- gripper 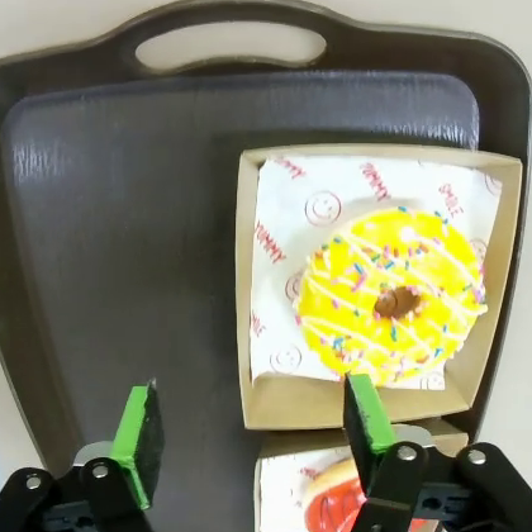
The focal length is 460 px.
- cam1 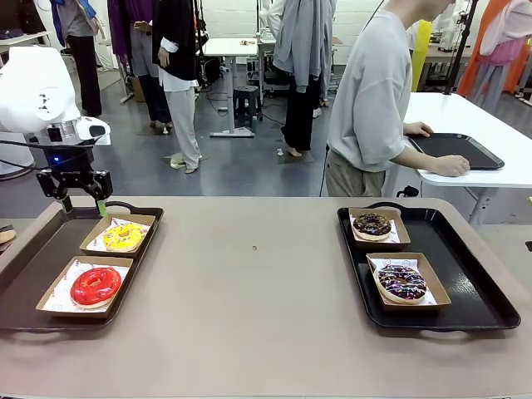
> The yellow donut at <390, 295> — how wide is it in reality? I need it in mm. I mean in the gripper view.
around 94 mm
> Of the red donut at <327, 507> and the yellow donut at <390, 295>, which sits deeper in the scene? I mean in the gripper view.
the red donut
